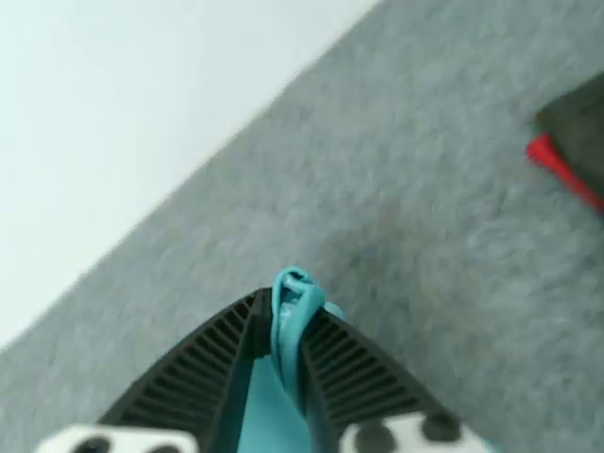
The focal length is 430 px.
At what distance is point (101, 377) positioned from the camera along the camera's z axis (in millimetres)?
383

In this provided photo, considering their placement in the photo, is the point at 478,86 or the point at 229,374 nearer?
the point at 229,374

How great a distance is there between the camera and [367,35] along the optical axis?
50.0cm

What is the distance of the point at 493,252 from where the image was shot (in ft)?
1.066

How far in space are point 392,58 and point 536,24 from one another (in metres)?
0.142

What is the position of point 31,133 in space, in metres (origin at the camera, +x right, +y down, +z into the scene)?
(-0.225, -0.079, 0.358)

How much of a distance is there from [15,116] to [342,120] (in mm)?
292

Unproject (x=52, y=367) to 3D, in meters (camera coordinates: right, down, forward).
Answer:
(-0.236, 0.133, 0.407)

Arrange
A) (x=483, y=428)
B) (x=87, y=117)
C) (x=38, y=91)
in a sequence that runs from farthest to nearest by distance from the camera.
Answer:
(x=87, y=117)
(x=38, y=91)
(x=483, y=428)

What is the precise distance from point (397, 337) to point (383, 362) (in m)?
0.233

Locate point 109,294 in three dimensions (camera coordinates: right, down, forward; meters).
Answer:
(-0.191, 0.068, 0.429)

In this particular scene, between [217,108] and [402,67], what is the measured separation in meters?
0.203

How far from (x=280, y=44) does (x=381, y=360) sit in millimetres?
441

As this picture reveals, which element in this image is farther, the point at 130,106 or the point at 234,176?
the point at 234,176

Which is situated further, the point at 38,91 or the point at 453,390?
the point at 38,91

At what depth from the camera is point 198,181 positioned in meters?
0.471

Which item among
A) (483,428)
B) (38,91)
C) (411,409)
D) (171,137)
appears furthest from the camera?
(171,137)

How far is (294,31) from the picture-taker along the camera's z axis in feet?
1.548

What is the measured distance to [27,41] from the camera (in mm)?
326

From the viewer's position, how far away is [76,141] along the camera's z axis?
0.386 metres

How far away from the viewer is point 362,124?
0.433 metres

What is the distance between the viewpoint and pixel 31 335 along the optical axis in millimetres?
433

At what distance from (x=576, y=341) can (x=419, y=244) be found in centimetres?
12.3
